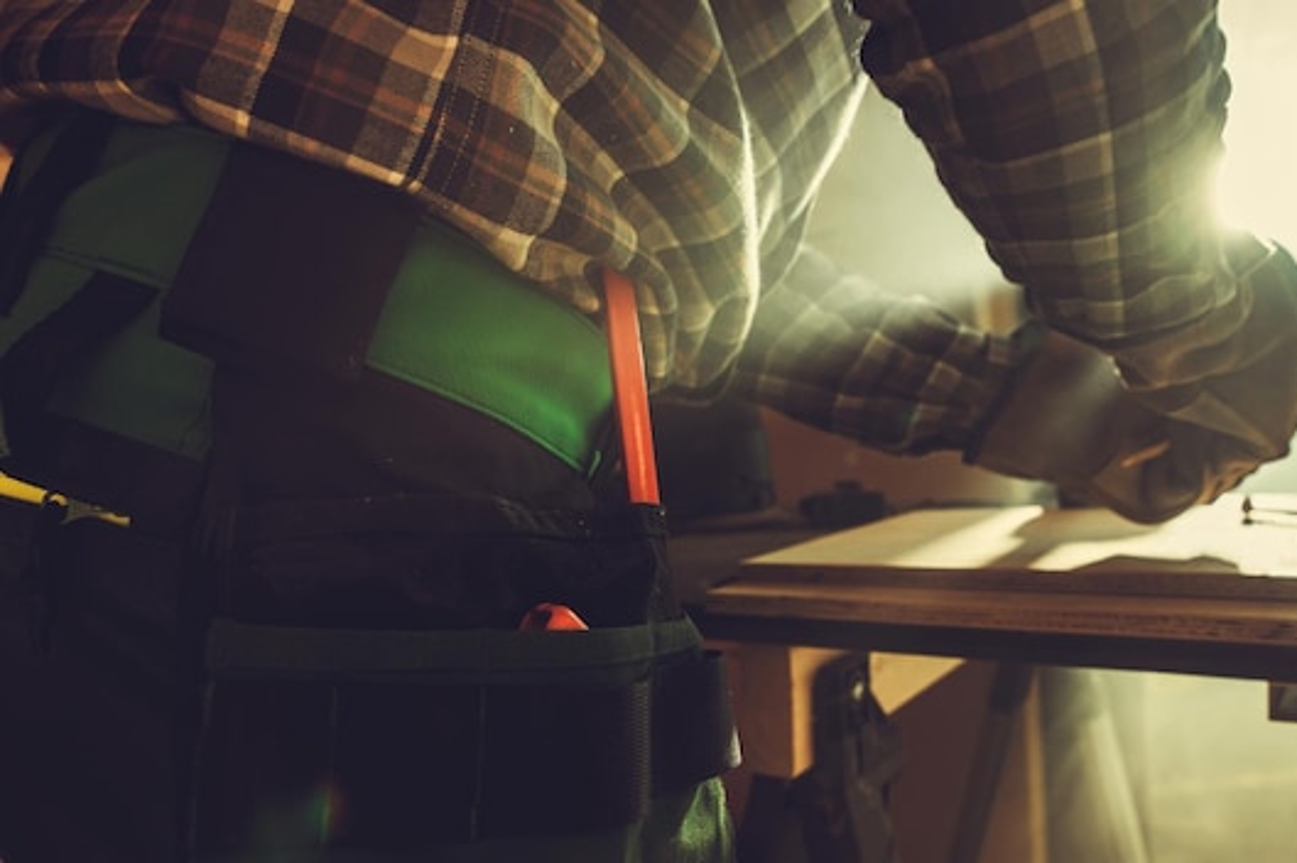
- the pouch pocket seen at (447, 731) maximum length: 24.2 centimetres.
